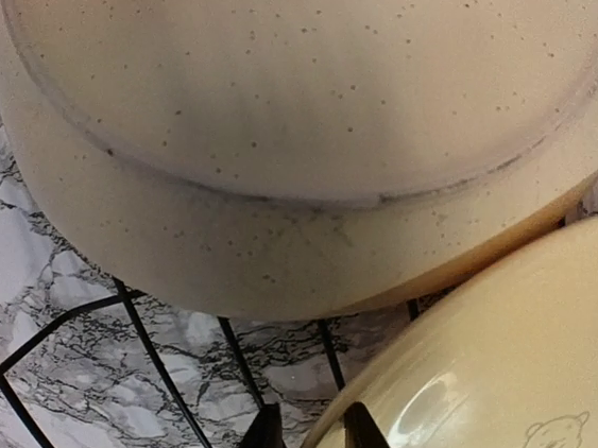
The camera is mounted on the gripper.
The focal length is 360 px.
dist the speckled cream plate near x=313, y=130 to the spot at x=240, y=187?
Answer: 0.6in
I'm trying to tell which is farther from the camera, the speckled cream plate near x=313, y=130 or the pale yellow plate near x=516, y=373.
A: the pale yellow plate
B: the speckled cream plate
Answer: A: the pale yellow plate
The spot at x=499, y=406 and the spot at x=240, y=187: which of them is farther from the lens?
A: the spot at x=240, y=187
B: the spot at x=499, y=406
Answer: B: the spot at x=499, y=406
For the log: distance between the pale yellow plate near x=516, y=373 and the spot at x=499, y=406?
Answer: 0.6in
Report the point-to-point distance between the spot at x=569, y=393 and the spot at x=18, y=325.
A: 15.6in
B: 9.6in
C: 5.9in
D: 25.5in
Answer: B: 9.6in
